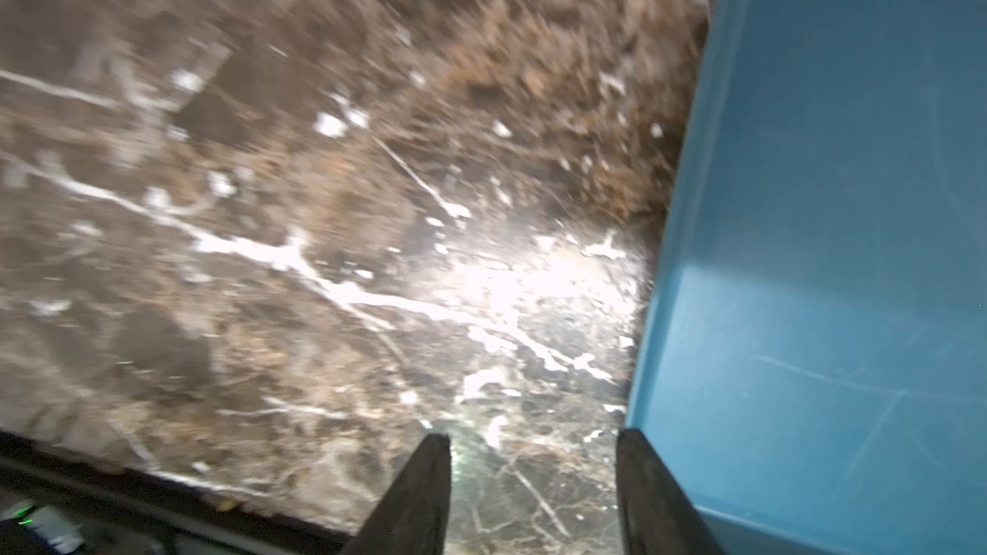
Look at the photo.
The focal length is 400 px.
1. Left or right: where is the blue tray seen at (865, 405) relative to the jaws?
right
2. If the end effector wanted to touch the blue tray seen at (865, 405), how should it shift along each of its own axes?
11.2 cm to the right, 2.2 cm down and 3.4 cm forward.
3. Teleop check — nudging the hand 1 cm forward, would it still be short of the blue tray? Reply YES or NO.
YES.
